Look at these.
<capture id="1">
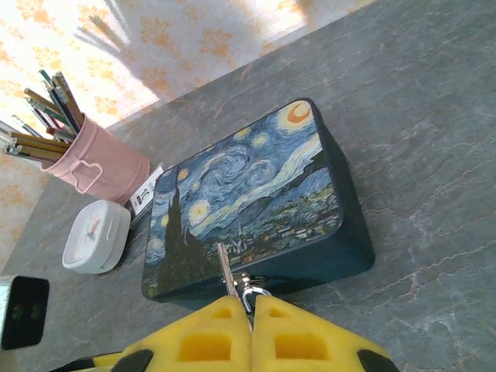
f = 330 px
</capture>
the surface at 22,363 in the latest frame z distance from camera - 44.5 cm
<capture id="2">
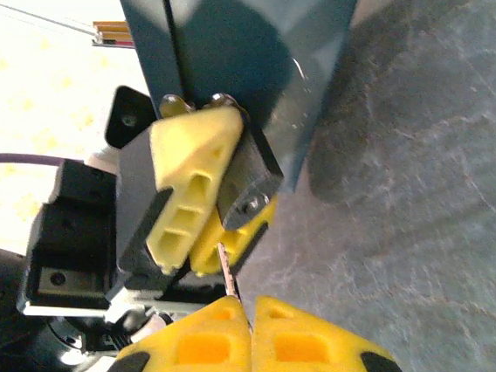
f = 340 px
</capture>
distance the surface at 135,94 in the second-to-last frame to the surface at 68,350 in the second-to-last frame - 43.9 cm
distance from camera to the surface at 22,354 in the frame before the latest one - 45.5 cm
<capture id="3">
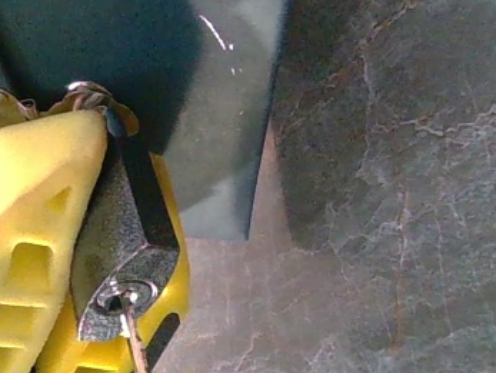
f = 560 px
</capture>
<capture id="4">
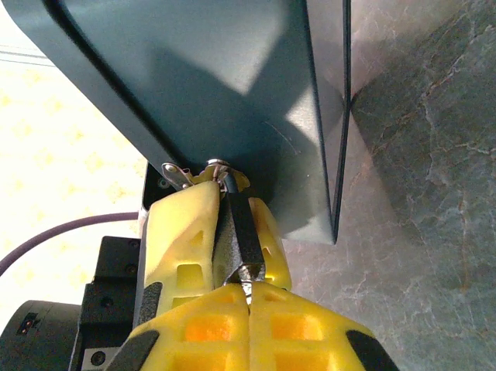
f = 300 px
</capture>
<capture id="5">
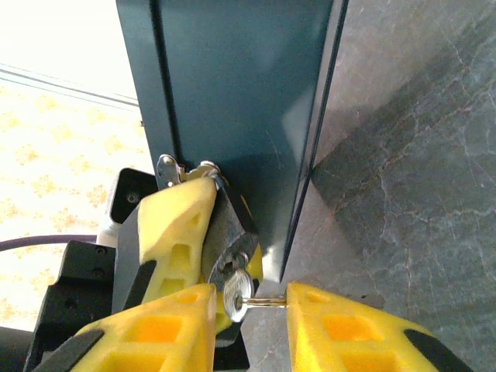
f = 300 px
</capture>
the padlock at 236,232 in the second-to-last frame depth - 9.3 cm
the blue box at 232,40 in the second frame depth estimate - 11.9 cm
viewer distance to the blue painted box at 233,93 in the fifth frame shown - 10.8 cm
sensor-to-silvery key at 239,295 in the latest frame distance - 10.7 cm
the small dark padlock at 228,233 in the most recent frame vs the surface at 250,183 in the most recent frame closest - The small dark padlock at 228,233 in the most recent frame
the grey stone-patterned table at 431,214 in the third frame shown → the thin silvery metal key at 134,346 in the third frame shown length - 8.1 cm
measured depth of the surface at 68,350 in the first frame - 40.1 cm
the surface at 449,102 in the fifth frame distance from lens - 15.1 cm
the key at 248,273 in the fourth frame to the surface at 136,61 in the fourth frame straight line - 7.1 cm
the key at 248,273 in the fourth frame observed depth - 8.9 cm
